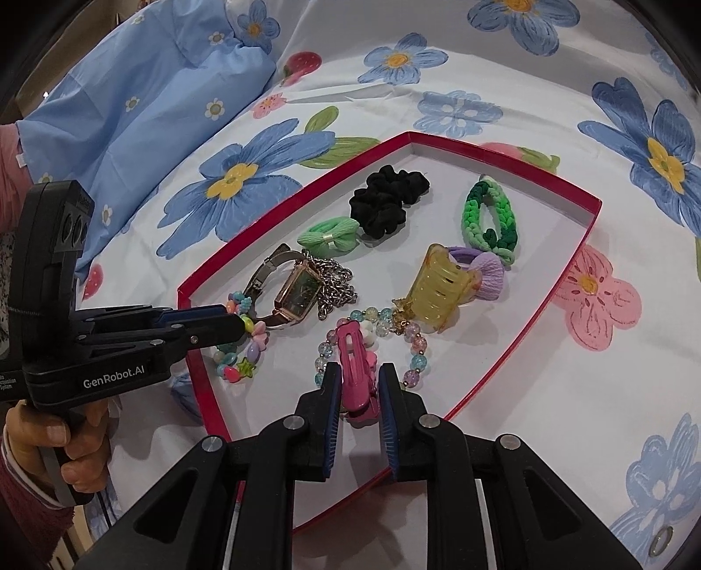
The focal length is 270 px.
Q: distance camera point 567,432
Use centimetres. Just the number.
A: 9.3
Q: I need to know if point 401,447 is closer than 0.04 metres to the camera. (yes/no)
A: no
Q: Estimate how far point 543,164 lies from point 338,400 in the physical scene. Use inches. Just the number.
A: 10.0
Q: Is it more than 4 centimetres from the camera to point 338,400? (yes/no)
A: yes
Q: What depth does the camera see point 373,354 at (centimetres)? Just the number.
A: 14.3
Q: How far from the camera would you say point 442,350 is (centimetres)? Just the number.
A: 13.7
